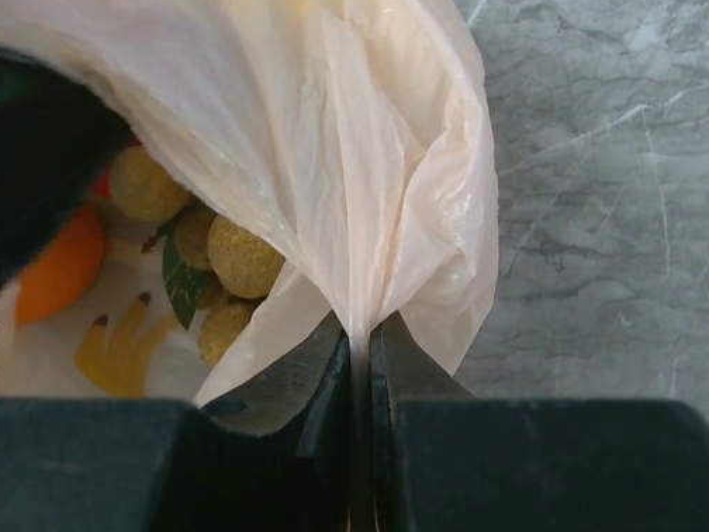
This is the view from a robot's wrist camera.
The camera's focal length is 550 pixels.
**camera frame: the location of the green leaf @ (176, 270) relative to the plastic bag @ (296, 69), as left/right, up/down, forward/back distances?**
7.3 centimeters left; 6.6 centimeters down; 9.6 centimeters forward

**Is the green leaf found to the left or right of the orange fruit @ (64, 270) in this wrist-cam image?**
Right

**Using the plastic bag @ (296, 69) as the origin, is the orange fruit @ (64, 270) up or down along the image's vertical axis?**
Down

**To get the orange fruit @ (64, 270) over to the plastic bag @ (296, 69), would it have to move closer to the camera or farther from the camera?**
Closer

